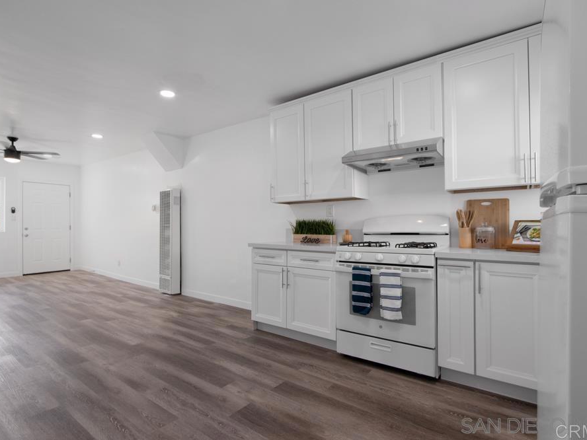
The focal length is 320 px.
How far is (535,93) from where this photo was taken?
2247mm

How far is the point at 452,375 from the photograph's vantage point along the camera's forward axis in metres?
2.36

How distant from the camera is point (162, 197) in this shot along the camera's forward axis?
5436 mm

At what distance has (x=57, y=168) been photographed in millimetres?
7594

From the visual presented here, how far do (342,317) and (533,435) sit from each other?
1383 millimetres

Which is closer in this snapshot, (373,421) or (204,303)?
(373,421)

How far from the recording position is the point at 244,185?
4.45 meters

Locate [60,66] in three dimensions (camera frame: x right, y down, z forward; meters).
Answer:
(-2.15, -1.41, 2.92)

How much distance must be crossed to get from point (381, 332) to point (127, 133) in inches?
187

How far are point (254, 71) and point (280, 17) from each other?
818 millimetres

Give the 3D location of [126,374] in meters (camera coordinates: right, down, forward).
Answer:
(-1.31, 1.21, 2.48)

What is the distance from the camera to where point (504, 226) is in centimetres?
262

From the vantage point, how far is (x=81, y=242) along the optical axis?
787 cm

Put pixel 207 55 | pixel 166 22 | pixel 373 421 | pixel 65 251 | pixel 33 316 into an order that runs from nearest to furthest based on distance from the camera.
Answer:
1. pixel 373 421
2. pixel 166 22
3. pixel 207 55
4. pixel 33 316
5. pixel 65 251

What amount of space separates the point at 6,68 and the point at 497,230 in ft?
15.1

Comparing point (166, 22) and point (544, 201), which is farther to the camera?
point (166, 22)

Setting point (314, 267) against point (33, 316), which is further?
point (33, 316)

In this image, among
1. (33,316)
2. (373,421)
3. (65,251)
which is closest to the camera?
(373,421)

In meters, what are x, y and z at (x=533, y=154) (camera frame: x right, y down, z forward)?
(1.69, -0.46, 2.26)

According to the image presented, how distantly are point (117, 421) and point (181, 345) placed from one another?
1.15 metres

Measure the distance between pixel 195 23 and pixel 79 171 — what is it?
24.0 feet

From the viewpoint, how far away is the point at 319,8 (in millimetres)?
2183

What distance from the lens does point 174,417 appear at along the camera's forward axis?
6.36 feet
